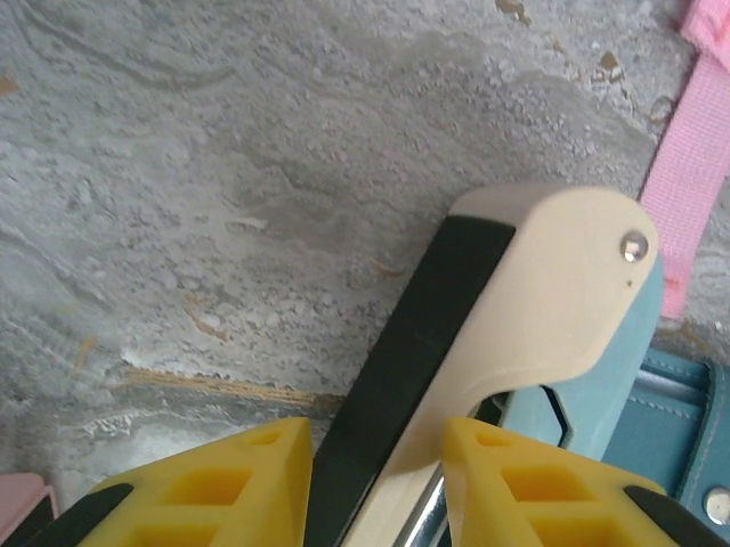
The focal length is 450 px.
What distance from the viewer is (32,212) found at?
0.111 meters

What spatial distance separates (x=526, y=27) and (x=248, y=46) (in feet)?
0.251

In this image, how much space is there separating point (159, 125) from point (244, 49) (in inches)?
1.15

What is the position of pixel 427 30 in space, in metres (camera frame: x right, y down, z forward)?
(0.015, -0.066, 0.120)

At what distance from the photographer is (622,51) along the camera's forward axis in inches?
5.11

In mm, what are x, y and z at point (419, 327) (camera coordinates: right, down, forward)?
(11, 12, 99)

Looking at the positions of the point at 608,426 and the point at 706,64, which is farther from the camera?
the point at 706,64

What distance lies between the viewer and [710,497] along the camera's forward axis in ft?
0.425

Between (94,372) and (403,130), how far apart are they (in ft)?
0.349

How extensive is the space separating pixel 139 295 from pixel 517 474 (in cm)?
10.1

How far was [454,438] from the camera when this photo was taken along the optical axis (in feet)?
0.264

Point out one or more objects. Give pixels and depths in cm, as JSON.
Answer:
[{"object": "rivet", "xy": [634, 246], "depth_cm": 9.2}]

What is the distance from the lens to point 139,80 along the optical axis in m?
0.111

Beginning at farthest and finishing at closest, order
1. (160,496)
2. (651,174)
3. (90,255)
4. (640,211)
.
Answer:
(651,174), (90,255), (640,211), (160,496)

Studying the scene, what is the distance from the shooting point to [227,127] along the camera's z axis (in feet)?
0.379

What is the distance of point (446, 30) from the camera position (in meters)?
0.121

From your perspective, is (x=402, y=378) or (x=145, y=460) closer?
(x=402, y=378)

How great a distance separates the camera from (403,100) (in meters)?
0.122
